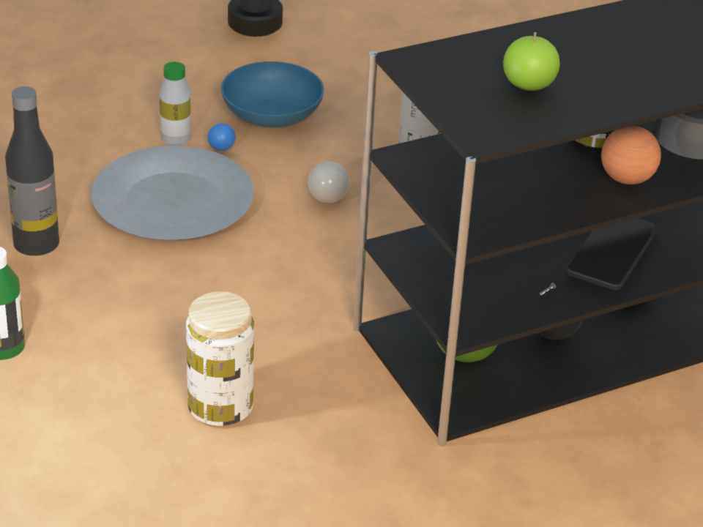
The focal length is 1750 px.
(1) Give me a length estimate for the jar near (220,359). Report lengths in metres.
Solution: 0.16 meters
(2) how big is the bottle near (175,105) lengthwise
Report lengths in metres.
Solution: 0.12 meters
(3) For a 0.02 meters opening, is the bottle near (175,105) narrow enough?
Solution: no
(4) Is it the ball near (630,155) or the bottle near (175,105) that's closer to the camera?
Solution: the ball
